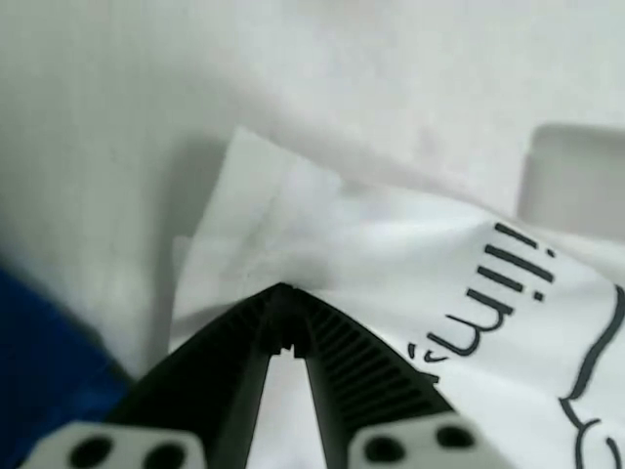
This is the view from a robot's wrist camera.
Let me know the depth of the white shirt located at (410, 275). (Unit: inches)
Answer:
5.6
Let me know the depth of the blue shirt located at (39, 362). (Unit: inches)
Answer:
4.9
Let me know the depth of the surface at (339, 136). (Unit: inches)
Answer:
5.2
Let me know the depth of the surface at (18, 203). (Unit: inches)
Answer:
4.9
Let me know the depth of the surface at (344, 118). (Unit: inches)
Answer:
5.2
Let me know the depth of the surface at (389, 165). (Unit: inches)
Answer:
5.3
